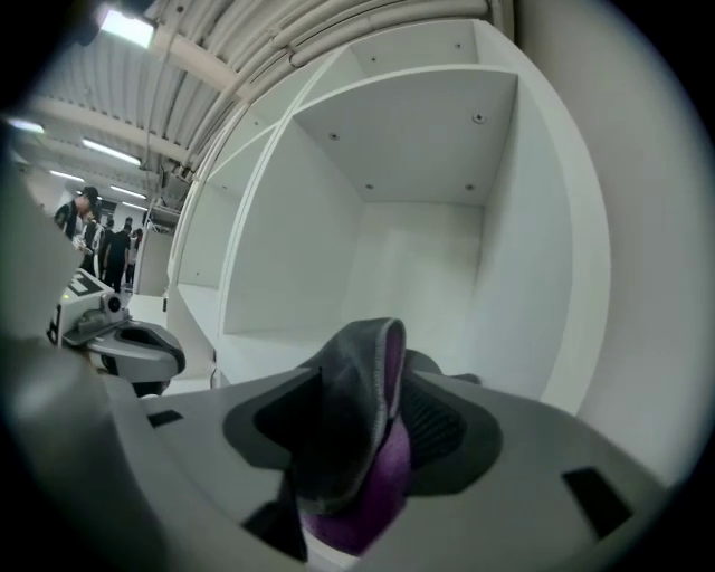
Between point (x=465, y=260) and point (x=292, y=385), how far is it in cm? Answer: approx. 31.7 centimeters
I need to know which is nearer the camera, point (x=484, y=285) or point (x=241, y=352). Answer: point (x=241, y=352)
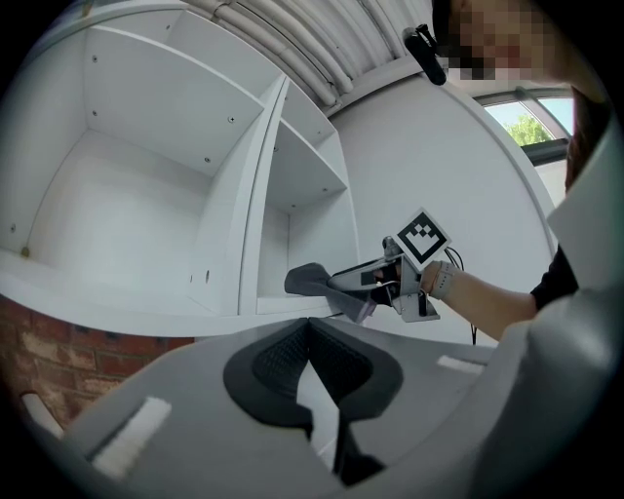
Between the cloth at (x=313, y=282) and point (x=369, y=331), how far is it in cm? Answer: approx. 17.6 centimeters
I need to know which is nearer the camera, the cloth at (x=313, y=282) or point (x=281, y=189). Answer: the cloth at (x=313, y=282)
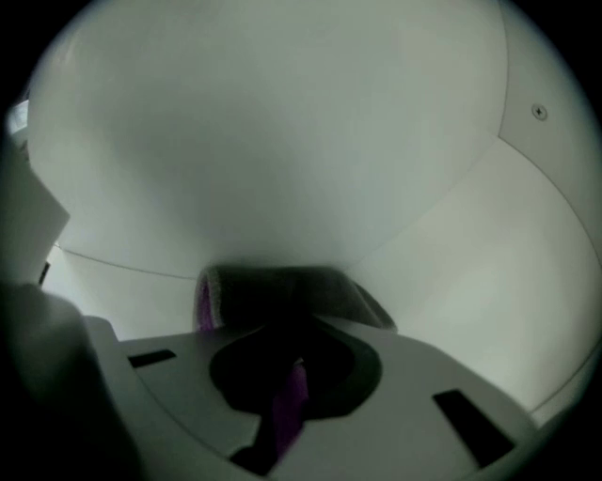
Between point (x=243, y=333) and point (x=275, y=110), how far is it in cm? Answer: approx. 11.8 centimeters
